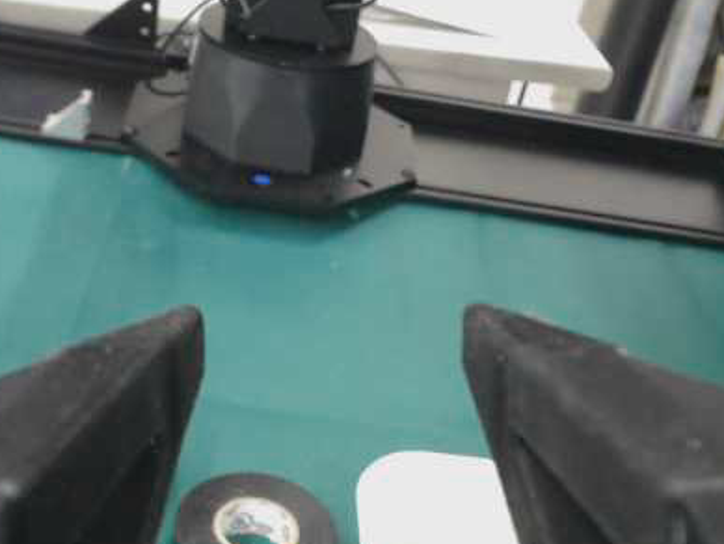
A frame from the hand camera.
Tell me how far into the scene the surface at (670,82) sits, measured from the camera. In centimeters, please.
The camera is 255 centimeters from the surface at (670,82).
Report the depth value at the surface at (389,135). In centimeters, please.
Around 87 centimeters.
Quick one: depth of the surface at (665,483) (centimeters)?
The depth is 10 centimeters.
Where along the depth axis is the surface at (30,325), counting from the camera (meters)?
Estimated at 0.62 meters.
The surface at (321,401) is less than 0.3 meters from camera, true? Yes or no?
No.
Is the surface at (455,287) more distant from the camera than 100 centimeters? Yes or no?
No.
